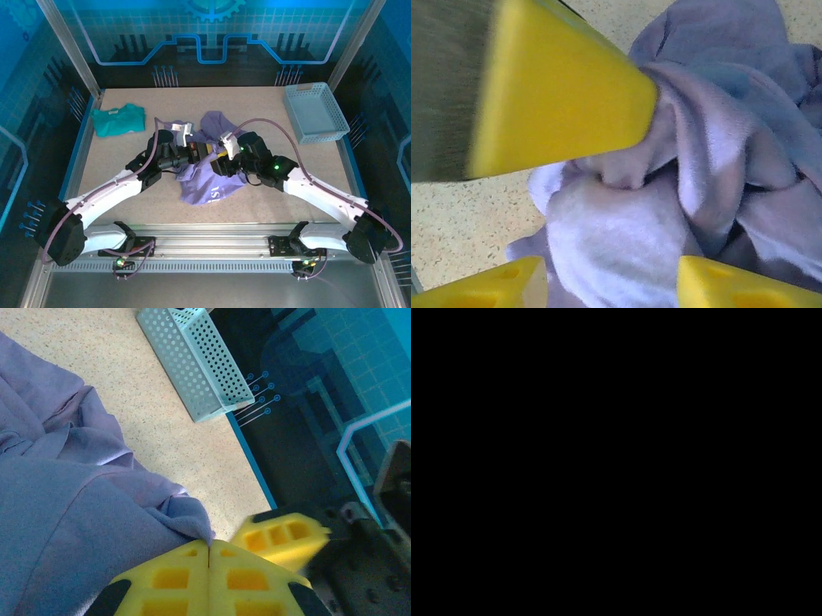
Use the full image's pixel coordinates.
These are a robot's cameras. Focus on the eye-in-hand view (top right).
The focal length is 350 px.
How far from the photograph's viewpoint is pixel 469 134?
5.9 centimetres

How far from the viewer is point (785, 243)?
0.100 m

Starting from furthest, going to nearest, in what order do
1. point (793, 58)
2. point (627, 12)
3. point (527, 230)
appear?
point (627, 12), point (527, 230), point (793, 58)

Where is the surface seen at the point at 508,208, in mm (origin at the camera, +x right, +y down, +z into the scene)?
(-108, 54, 340)

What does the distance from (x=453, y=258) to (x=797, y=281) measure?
31.6cm

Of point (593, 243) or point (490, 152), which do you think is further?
point (593, 243)

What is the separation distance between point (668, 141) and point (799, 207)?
1.86 inches

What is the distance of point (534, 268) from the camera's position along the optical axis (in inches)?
3.24

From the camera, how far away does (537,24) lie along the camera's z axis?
5.5cm

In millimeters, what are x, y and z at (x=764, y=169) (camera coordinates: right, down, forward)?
(43, 5, 100)

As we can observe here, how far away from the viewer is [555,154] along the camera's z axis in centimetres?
6.9

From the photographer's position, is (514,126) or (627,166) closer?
(514,126)

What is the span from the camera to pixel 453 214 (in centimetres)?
35.2

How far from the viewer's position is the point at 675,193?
0.097 meters

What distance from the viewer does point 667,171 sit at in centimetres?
9.9

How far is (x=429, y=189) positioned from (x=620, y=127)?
14.44 inches

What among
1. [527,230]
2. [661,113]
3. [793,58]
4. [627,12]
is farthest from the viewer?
[627,12]

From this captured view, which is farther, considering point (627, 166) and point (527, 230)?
point (527, 230)

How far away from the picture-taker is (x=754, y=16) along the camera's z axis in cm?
34.6

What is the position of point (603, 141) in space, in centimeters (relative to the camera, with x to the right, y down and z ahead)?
(-0.3, -0.3, 7.5)

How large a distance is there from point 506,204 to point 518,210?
1.6 cm

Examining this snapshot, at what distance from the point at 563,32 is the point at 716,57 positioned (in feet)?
0.921
